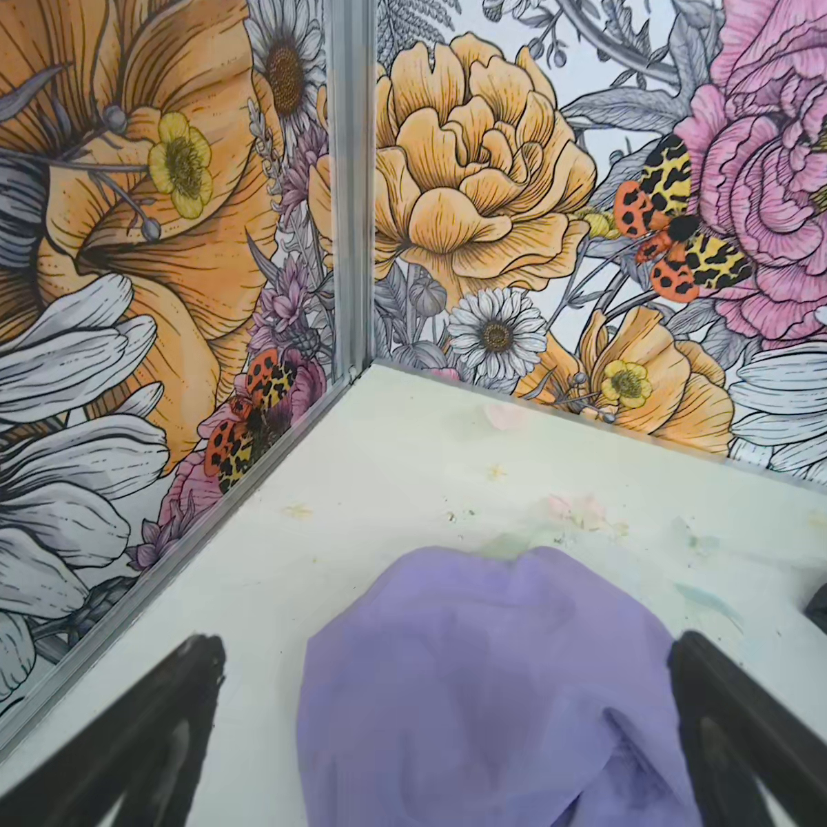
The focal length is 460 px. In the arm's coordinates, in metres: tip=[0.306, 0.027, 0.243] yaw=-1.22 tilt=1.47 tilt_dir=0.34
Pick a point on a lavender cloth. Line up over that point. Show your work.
Lavender cloth: at (488, 704)
Going straight down, the gripper lands: below the picture
Gap right in the picture ≈ 0.038 m
Gap up in the picture ≈ 0.063 m
Picture right, in the arm's axes = (cos(yaw), sin(yaw)) = (cos(-1.22), sin(-1.22)) = (0.344, -0.939)
Picture up, in the arm's axes = (-sin(yaw), cos(yaw)) = (0.939, 0.344)
Move = gap right × picture right + gap up × picture up = 0.038 × (0.344, -0.939) + 0.063 × (0.939, 0.344) = (0.072, -0.014) m
Goal = tip + move = (0.306, 0.027) + (0.072, -0.014) = (0.378, 0.013) m
Distance to move = √(0.072² + (-0.014)²) = 0.073 m
Already lined up (within 0.02 m)? 0.073 ≥ 0.02, so no
